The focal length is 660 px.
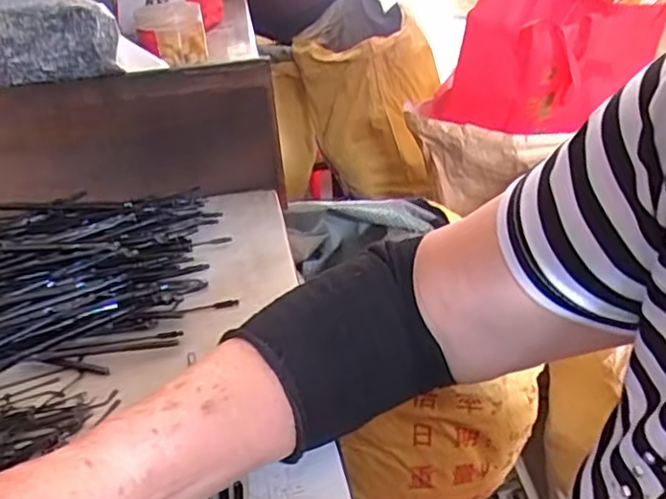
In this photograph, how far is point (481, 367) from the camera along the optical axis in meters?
0.367

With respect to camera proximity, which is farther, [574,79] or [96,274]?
[574,79]

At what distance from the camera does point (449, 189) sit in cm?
125.6

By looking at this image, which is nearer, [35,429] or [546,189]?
[546,189]

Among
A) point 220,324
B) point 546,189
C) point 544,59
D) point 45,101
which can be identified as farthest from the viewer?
point 544,59

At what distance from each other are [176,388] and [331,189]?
1980mm

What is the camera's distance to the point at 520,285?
0.302 metres

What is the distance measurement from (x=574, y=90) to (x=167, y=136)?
2.276 ft

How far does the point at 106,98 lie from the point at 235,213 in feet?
0.479

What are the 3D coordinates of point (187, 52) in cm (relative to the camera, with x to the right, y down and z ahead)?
(-23.1, -31.2, 103.8)

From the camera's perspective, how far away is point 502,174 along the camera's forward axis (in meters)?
1.150

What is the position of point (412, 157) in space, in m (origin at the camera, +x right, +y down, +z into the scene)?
(0.202, -0.234, 1.683)

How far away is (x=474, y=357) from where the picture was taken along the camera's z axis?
35.9cm

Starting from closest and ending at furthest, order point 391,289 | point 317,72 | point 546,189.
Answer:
point 546,189
point 391,289
point 317,72

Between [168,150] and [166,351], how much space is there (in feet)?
0.795

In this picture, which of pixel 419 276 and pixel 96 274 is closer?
pixel 419 276

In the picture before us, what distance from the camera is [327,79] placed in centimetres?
160.6

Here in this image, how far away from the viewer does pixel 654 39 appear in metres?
1.033

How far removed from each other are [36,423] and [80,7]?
1.079 feet

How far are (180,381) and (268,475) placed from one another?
0.080 meters

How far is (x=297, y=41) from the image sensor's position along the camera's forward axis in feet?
5.830

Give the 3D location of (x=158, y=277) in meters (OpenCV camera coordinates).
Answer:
(-0.125, 0.020, 0.468)

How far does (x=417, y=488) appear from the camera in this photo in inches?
28.59
